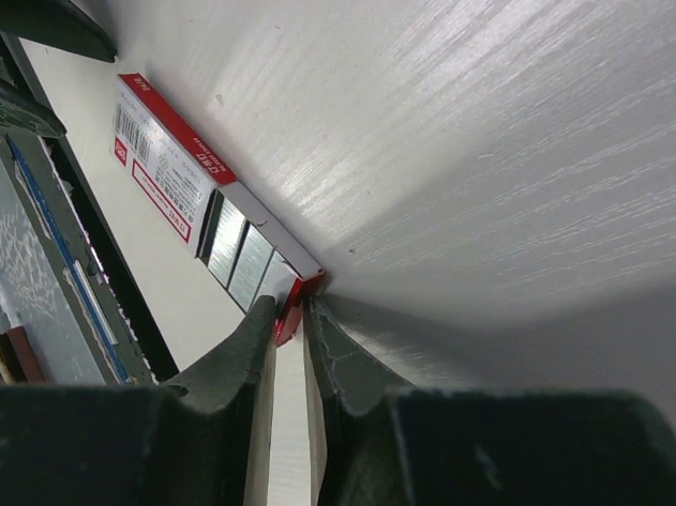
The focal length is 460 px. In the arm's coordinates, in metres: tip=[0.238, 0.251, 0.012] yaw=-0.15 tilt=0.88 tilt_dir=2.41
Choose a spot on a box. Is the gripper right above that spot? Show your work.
Box: at (259, 262)
Where the gripper would land: (288, 302)
Offset right in the image: about -0.013 m
Offset up in the image: about 0.010 m
Image right, in the arm's axes = (cos(yaw), sin(yaw)) = (cos(-0.15), sin(-0.15)) = (0.989, -0.149)
Image up, in the arm's axes = (-sin(yaw), cos(yaw)) = (0.149, 0.989)
Move = offset right * image right + offset up * image up = -0.013 * (0.989, -0.149) + 0.010 * (0.149, 0.989) = (-0.011, 0.012) m
Target = tip + move = (0.238, 0.251) + (-0.011, 0.012) = (0.227, 0.263) m
Distance to move = sqrt((-0.011)^2 + 0.012^2) = 0.016 m
Lined up (within 0.02 m)? 0.016 < 0.02, so yes
